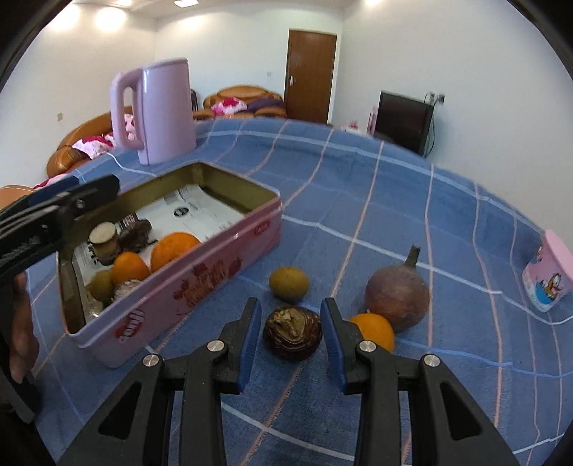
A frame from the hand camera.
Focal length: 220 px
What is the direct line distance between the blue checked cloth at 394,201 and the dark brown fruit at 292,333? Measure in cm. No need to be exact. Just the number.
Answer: 25
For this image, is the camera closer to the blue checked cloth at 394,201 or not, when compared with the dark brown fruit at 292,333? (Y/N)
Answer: N
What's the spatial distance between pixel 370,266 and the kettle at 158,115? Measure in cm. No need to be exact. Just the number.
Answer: 43
